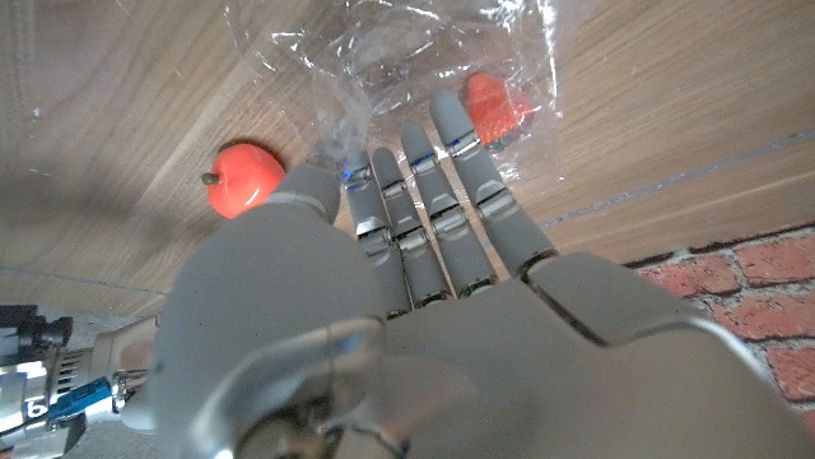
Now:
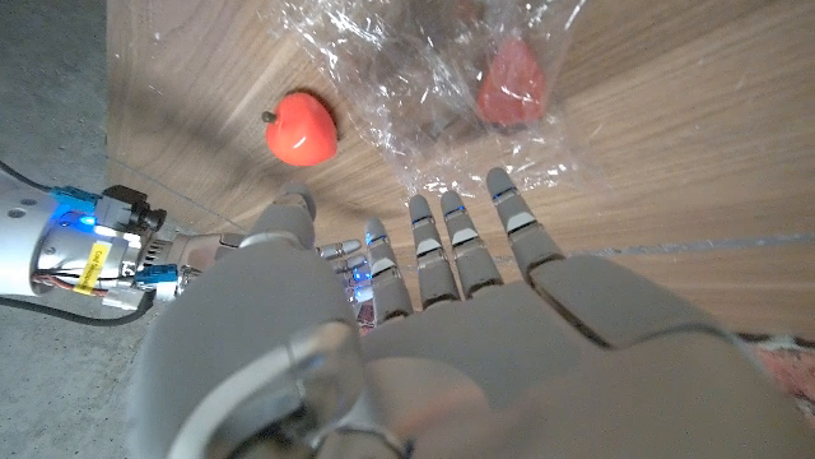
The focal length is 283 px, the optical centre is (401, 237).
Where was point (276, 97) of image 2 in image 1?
[209, 153]
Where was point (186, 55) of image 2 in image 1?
[82, 127]
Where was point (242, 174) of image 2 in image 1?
[173, 239]
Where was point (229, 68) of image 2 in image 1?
[145, 132]
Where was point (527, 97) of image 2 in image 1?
moved
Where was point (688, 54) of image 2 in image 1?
[594, 54]
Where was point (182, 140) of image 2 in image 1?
[87, 221]
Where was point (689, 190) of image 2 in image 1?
[607, 158]
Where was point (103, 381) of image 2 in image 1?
out of view
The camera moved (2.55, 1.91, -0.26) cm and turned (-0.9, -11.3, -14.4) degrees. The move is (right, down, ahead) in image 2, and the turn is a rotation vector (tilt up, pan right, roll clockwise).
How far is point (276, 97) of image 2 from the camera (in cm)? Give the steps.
Same point in image 1: (209, 153)
Lens distortion: small, but non-square pixels can throw off triangulation
Depth: about 26.6 cm
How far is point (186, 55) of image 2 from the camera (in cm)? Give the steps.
Same point in image 1: (82, 127)
Lens distortion: small, but non-square pixels can throw off triangulation
Depth: about 25.3 cm
